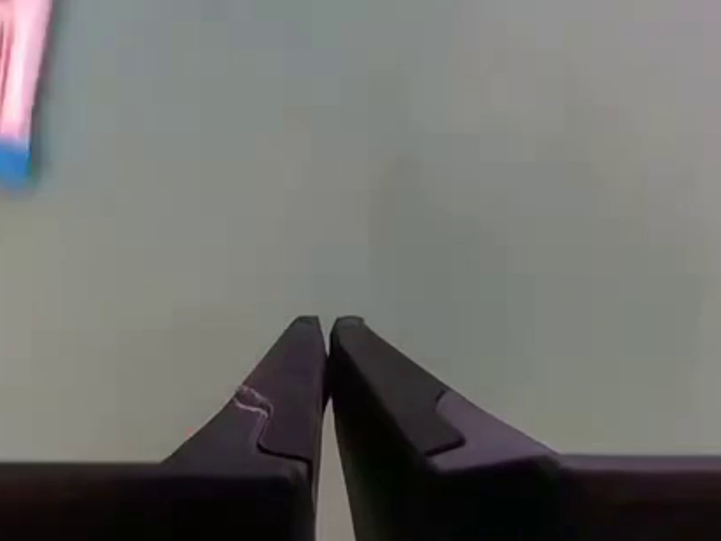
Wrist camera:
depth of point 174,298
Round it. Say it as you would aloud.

Six inches.

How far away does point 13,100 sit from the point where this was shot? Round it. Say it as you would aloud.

Six inches.

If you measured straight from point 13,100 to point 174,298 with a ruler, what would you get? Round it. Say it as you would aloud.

Three inches.

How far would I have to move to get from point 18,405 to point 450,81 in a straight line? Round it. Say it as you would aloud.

Six inches.

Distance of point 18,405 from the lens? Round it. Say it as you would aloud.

Six inches.

